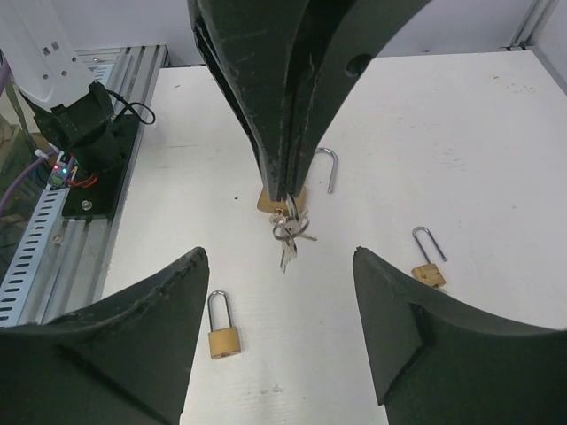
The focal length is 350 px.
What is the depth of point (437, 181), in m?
0.480
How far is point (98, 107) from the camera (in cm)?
41.8
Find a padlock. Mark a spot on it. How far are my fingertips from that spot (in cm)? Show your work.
Where the fingertips would meet: pixel (281, 255), depth ≈ 14.9 cm
Padlock: pixel (223, 341), depth ≈ 35.7 cm
Ahead = object depth − fingertip depth = 35.7 − 14.9 = 20.8 cm
Right of the fingertips ≈ -6.2 cm
Down from the fingertips ≈ 11.4 cm
Total distance = √(ahead² + right² + down²) = √(20.8² + (-6.2)² + 11.4²) = 24.5 cm
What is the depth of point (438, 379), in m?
0.070
